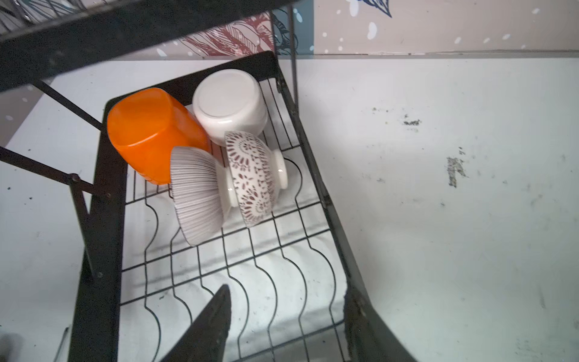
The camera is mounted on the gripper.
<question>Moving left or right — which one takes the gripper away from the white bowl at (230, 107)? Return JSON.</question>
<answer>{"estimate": "right"}</answer>
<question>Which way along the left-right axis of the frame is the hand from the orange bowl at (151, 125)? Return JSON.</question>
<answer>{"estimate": "right"}</answer>
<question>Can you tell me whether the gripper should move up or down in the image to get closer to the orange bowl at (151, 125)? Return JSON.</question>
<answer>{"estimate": "up"}</answer>
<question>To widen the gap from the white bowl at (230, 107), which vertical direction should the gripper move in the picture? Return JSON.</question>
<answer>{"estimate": "down"}</answer>
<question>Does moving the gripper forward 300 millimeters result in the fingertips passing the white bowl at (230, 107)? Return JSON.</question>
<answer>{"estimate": true}</answer>
